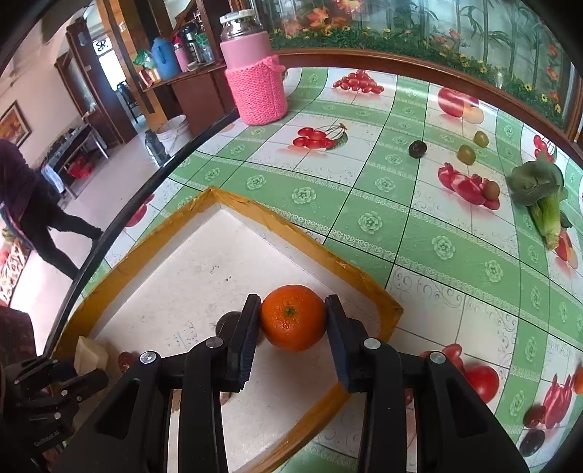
Operator: Depth of the spot at 384,62 from the viewer?
Robot: approx. 66.1 centimetres
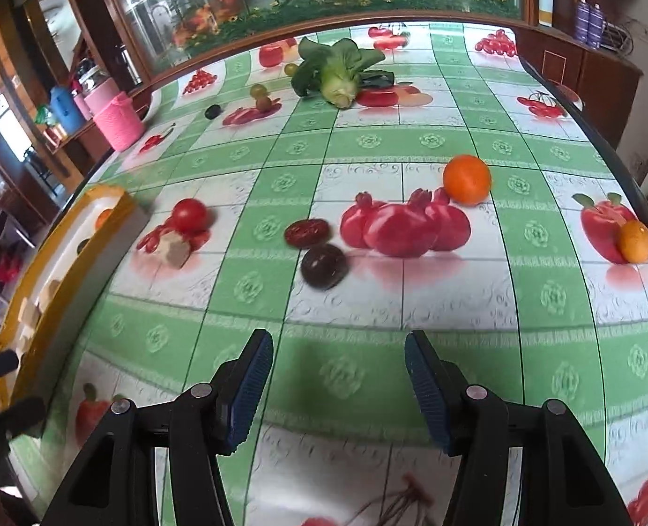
Operator: Depth of the spot at 545,378 from the viewer?
Robot: approx. 10.9 centimetres
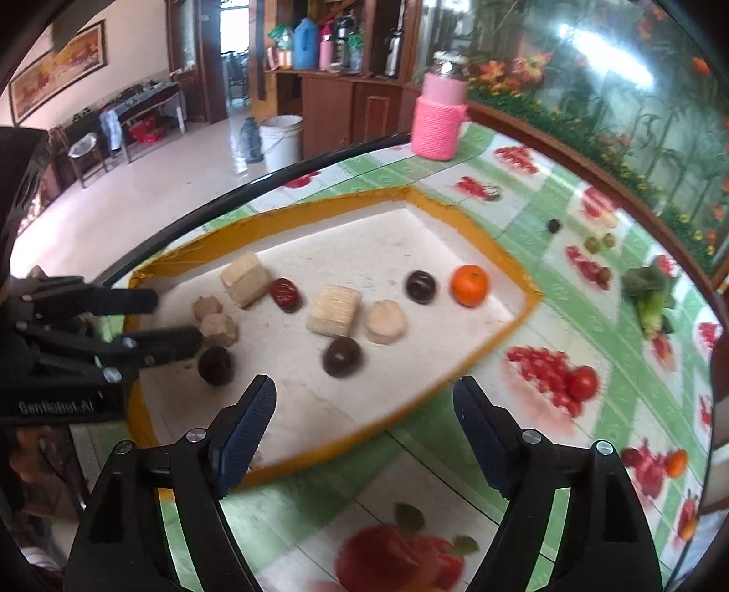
Operator: Depth of the spot at 453,441 from the viewer?
Robot: approx. 16.3 centimetres
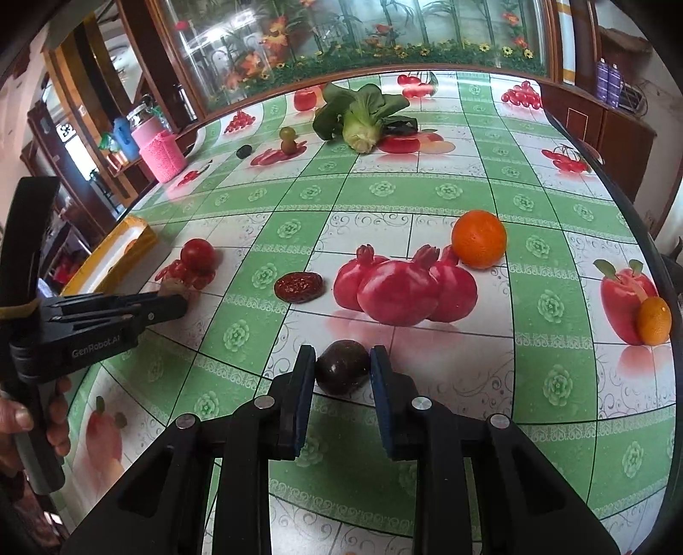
Operator: Depth of the spot at 467,384 from the viewer?
Robot: approx. 11.0 centimetres
